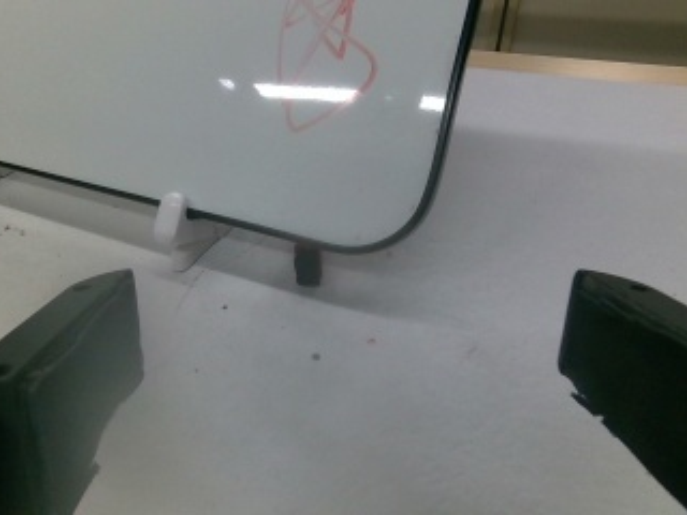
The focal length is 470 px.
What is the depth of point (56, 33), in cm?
23.2
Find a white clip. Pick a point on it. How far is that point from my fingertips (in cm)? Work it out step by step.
Where the fingertips would meet: pixel (343, 284), depth ≈ 11.2 cm
White clip: pixel (185, 234), depth ≈ 20.4 cm
Forward = object depth - fingertip depth = 20.4 - 11.2 = 9.2 cm
Right of the fingertips ≈ -6.2 cm
Down from the fingertips ≈ -1.6 cm
Distance = √(forward² + right² + down²) = √(9.2² + (-6.2)² + (-1.6)²) = 11.2 cm
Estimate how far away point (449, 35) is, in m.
0.162
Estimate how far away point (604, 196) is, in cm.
22.9
